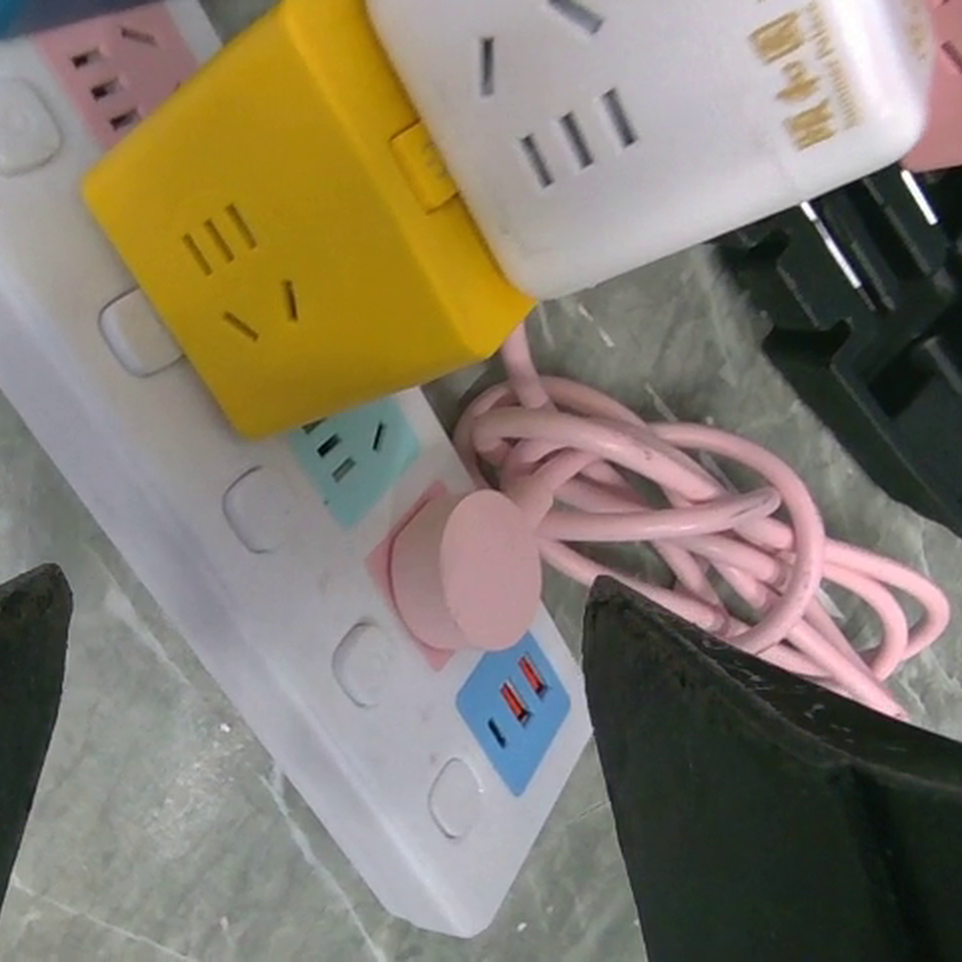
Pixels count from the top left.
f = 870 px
Could you estimate how far the white power strip at (429, 782) is from the fingertips of the gripper in cm? Tell me briefly. -> The separation between the fingertips and the white power strip at (429, 782) measures 7.0 centimeters.
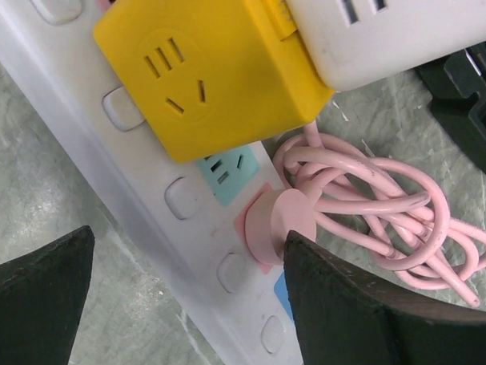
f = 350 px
Could you estimate how far the white power strip at (154, 192) is from the fingertips of the gripper in cm? Tell me briefly. -> The separation between the fingertips and the white power strip at (154, 192) measures 2.7 centimeters.
